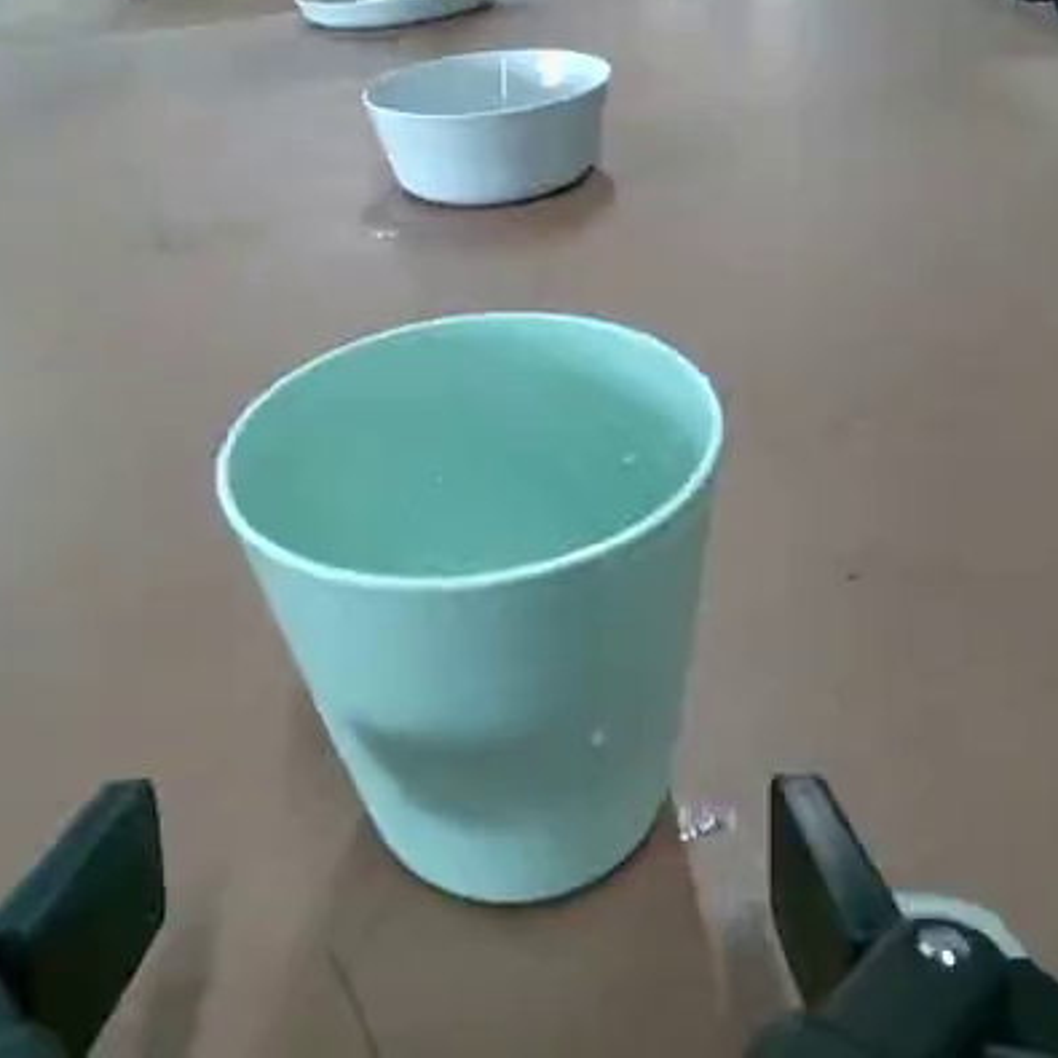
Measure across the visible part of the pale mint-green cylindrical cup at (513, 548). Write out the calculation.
Physical span ≈ 10.0 cm
Opposite edges: (408, 325), (649, 834)
Span in pixels = √((649 - 408)² + (834 - 325)²) = 563 px
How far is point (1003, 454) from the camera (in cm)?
28.0
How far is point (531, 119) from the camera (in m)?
0.448
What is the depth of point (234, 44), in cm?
87.8
